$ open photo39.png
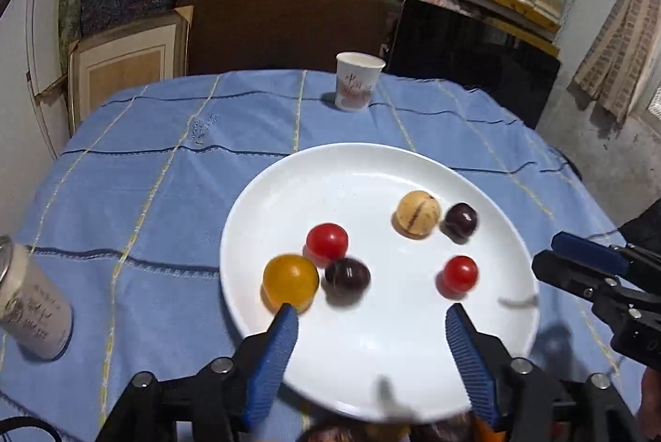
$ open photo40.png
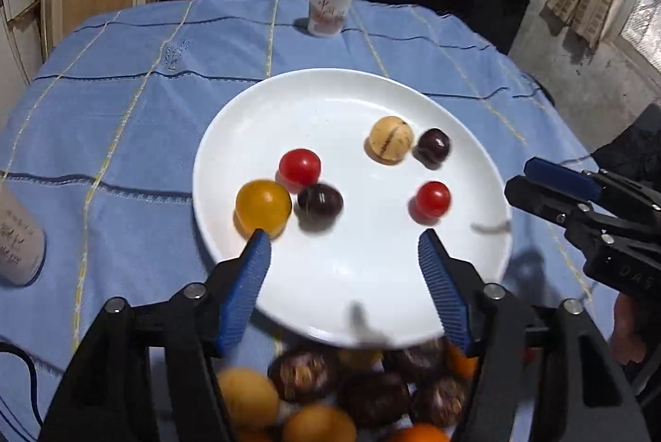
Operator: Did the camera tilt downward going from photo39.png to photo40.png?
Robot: yes
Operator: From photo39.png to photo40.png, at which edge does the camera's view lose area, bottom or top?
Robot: top
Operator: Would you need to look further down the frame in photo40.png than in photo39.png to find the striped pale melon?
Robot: no
